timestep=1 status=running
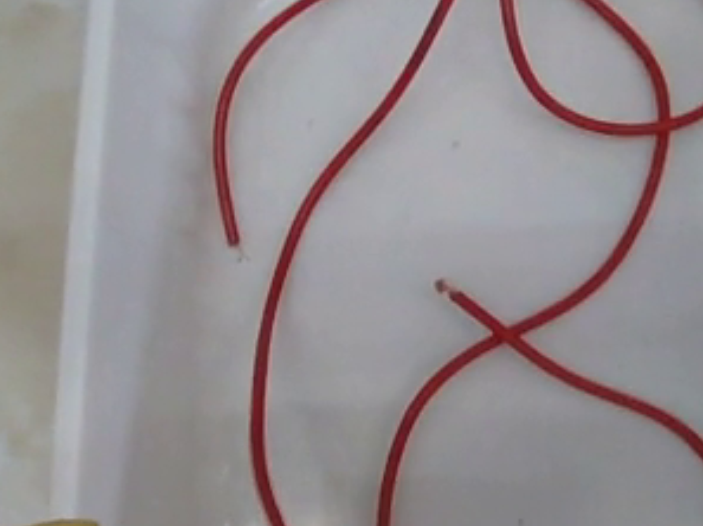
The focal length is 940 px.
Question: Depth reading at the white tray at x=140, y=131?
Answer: 21.2 centimeters

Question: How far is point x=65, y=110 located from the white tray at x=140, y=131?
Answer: 6.6 centimeters

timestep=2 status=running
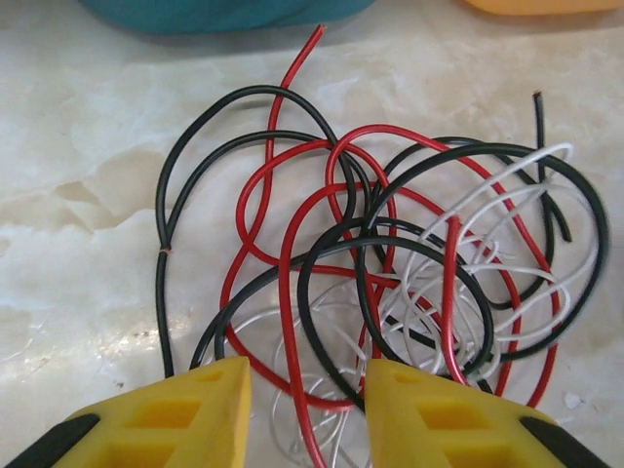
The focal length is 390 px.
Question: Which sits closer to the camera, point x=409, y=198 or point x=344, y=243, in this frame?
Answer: point x=344, y=243

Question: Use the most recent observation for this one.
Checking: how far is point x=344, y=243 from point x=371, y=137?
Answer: 6.5 centimeters

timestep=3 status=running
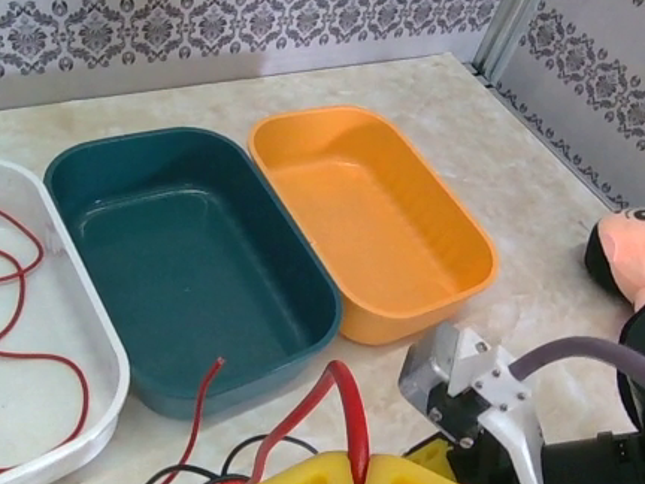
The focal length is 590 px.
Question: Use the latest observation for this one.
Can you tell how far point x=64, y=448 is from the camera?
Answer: 32.4 centimeters

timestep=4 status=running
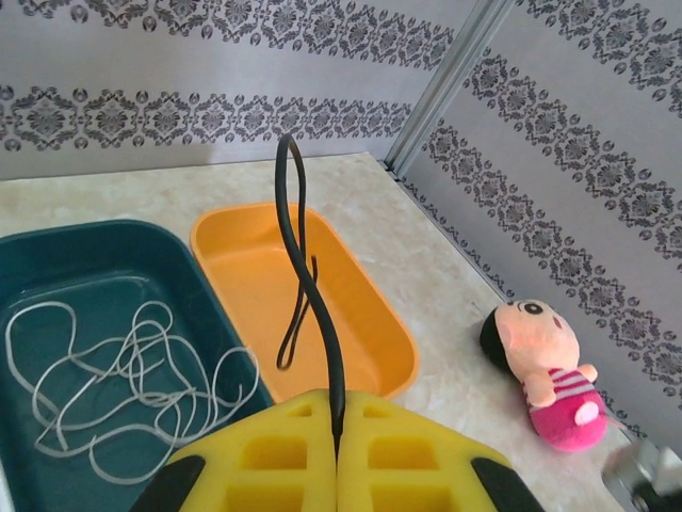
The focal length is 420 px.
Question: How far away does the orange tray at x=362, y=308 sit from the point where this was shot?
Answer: 45.6 centimeters

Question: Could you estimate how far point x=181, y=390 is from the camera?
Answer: 35.5 centimeters

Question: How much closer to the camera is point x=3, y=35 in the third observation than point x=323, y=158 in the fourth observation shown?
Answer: 16.7 centimeters

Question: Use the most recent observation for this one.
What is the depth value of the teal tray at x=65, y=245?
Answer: 34.8 centimeters

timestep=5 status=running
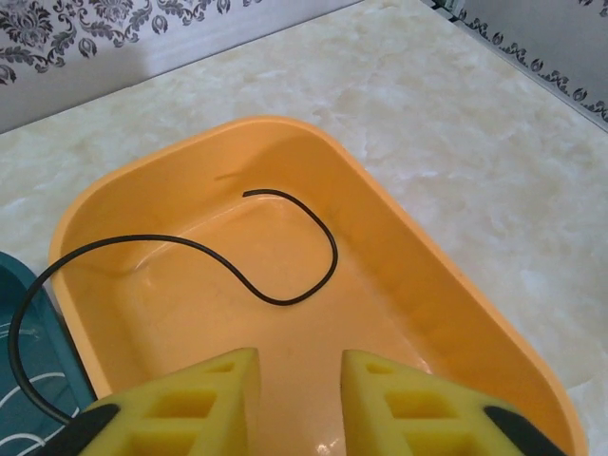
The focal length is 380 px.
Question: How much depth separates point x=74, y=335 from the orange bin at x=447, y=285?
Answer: 3.4 centimeters

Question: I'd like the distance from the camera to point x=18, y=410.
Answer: 19.2 centimeters

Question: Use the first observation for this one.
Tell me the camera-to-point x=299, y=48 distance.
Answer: 25.6 centimeters

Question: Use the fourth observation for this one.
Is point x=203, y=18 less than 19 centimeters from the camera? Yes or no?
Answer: no

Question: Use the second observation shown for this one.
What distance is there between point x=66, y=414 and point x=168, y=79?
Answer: 12.9 centimeters

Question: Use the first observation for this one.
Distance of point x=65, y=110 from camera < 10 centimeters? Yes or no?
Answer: no

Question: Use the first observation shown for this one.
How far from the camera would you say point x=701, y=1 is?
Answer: 24.2 centimeters

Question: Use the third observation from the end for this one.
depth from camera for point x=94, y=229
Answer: 50.6 centimeters

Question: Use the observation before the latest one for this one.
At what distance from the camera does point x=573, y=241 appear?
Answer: 63.0 centimeters

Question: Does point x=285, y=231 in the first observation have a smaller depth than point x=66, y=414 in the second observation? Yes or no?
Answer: no

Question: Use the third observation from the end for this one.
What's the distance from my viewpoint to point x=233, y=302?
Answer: 49.1 centimeters

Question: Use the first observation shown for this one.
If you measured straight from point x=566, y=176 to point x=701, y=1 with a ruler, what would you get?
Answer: 6.1 centimeters

